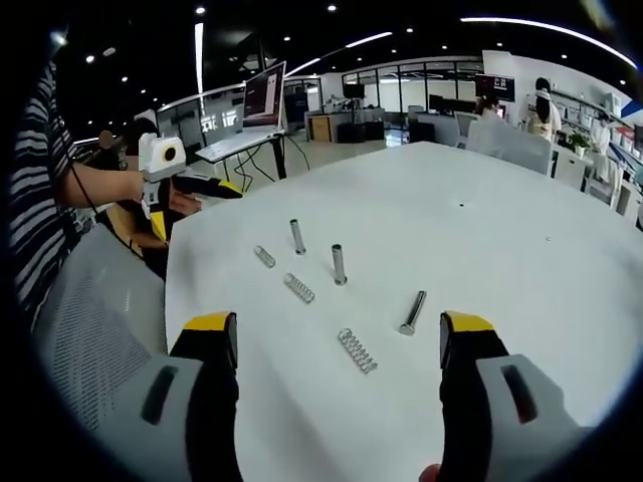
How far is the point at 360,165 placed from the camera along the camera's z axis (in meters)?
0.812

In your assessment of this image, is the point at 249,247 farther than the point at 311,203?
No

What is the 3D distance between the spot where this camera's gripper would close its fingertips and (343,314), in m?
0.123

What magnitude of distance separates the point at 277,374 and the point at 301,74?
6508 mm

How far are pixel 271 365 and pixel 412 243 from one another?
0.943 feet

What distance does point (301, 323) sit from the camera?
9.21 inches

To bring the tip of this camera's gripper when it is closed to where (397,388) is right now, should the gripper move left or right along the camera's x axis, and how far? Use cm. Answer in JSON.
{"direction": "right", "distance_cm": 5.9}

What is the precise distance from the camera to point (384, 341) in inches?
7.92

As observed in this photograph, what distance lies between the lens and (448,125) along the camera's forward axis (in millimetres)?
3198

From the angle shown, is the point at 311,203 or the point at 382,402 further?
the point at 311,203

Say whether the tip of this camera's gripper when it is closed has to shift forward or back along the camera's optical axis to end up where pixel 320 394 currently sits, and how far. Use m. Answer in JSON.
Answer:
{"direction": "forward", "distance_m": 0.031}

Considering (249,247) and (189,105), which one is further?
(189,105)

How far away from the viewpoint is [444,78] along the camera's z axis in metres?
3.786

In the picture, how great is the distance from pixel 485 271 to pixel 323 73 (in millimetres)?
6513

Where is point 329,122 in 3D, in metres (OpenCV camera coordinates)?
(-0.040, -2.456, 4.447)

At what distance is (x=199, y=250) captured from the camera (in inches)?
15.35

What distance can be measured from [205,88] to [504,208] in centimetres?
639.1

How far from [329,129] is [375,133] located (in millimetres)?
1090

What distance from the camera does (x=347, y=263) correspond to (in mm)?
325

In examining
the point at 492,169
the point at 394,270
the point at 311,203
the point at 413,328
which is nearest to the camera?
the point at 413,328

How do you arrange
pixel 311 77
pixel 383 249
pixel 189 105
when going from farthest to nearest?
1. pixel 311 77
2. pixel 189 105
3. pixel 383 249

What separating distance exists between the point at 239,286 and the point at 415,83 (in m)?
6.044

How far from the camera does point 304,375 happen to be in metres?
0.176

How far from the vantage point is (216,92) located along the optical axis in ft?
13.687

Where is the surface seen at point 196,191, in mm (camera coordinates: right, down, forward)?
(-225, -64, 303)

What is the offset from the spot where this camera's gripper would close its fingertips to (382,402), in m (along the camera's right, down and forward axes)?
(0.043, 0.095, 0.016)

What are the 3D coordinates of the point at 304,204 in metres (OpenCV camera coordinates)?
(-0.065, -0.063, 0.532)
